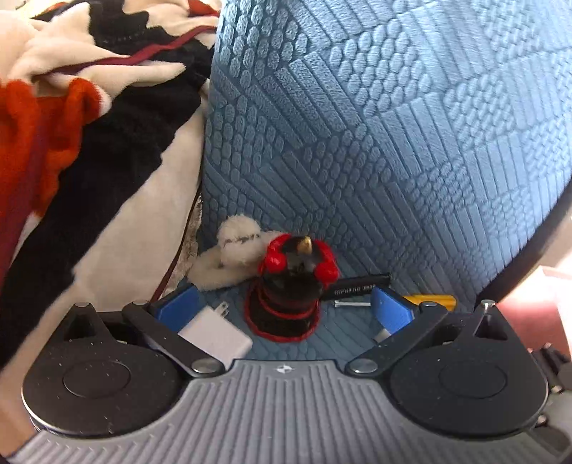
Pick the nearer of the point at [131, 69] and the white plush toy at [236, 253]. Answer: The point at [131, 69].
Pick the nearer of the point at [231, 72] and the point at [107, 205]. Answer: The point at [107, 205].
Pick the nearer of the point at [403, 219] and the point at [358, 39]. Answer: The point at [358, 39].
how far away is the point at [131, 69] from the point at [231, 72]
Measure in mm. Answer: My estimate is 71 mm.
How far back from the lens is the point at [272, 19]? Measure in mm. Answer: 140 mm from the camera.
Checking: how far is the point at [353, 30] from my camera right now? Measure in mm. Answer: Estimated at 141 mm.
